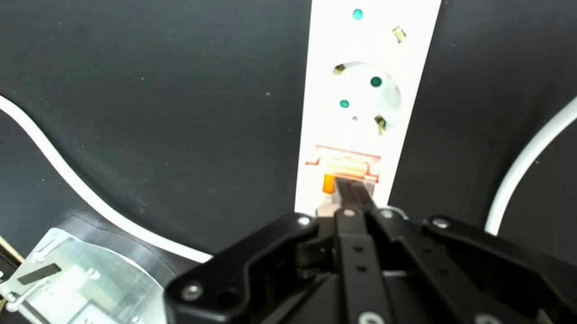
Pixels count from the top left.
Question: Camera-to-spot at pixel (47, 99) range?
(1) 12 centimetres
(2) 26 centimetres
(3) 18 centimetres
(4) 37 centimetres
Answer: 2

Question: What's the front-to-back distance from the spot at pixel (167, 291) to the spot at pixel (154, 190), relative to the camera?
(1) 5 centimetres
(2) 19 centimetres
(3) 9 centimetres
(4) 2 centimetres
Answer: 2

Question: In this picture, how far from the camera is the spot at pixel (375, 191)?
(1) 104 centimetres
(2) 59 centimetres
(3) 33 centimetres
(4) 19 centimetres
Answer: 4

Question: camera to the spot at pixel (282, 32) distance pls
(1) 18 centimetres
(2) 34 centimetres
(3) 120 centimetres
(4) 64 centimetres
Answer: 1

